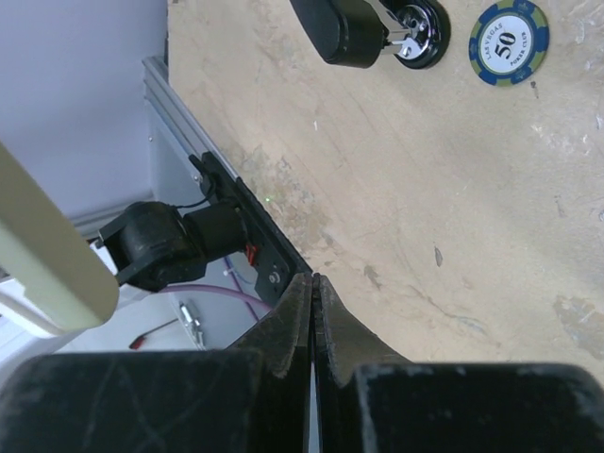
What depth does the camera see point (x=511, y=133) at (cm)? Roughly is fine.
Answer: 21 cm.
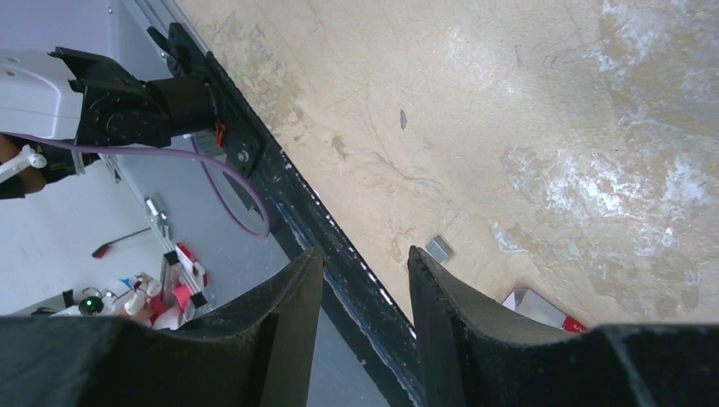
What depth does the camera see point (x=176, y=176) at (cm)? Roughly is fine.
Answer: 62 cm.
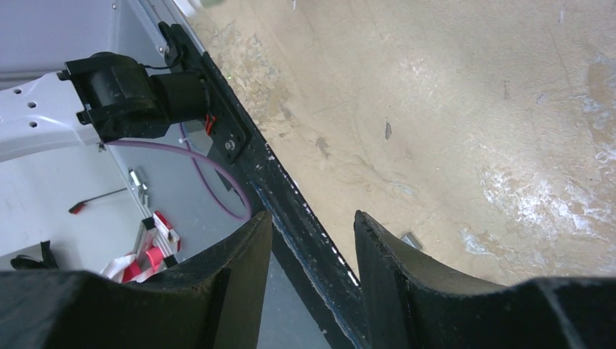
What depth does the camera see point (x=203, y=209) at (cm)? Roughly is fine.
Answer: 55 cm.
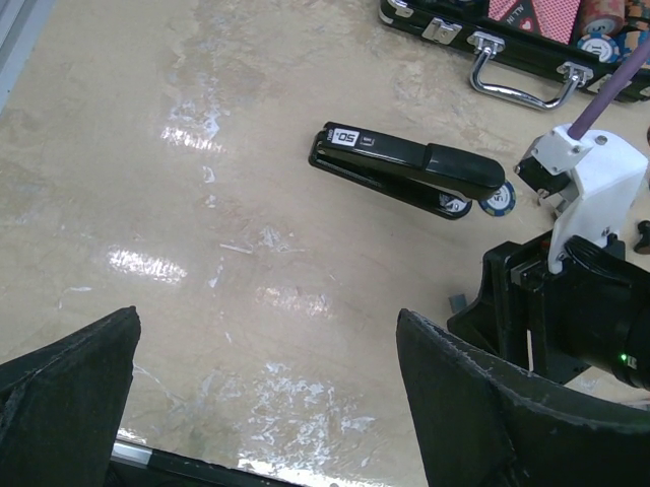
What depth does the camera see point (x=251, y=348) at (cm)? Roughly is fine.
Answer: 34 cm.
